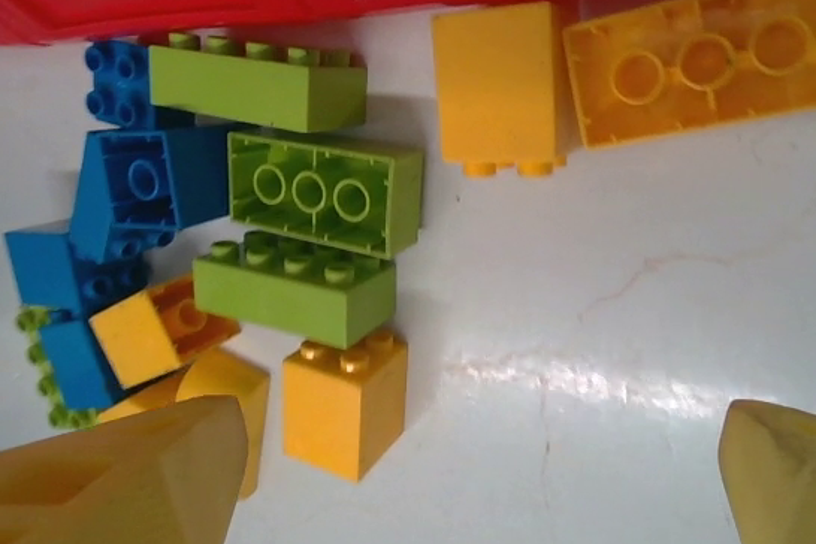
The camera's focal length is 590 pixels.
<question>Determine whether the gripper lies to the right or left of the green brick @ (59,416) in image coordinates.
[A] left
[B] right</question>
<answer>B</answer>
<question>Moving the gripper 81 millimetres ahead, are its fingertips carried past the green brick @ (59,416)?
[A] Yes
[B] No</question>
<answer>B</answer>
